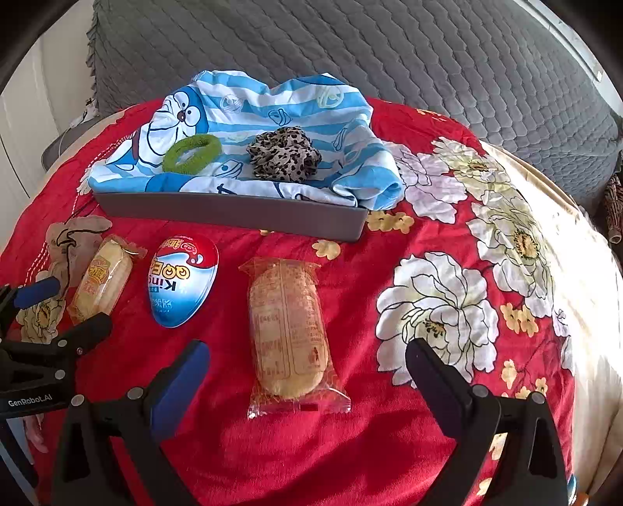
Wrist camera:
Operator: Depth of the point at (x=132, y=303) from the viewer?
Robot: 15.2 cm
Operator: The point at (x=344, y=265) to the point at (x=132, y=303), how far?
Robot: 17.2 cm
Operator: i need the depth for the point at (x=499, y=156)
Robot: 36.0 cm
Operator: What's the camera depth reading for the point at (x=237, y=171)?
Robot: 23.6 cm
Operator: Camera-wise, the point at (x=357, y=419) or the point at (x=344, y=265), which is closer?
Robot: The point at (x=357, y=419)
